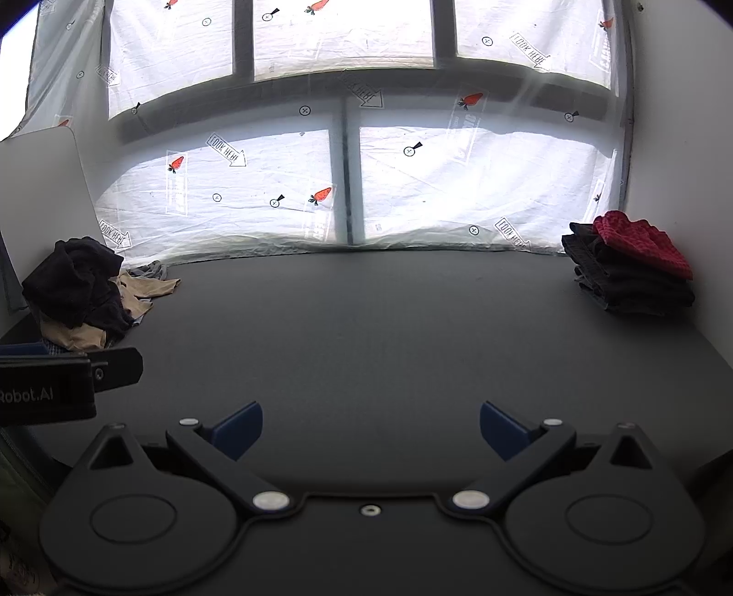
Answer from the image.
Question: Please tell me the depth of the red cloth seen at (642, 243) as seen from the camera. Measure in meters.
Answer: It's about 0.556 m away.

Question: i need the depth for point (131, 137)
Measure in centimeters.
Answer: Point (131, 137) sits about 76.7 cm away.

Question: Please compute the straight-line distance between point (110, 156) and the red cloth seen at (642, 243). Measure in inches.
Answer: approx 59.5 in

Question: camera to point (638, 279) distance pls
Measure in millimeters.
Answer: It's roughly 552 mm from the lens.

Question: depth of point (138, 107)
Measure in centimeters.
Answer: It's roughly 71.8 cm from the lens.

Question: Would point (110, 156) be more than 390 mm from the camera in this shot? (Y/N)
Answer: Y.

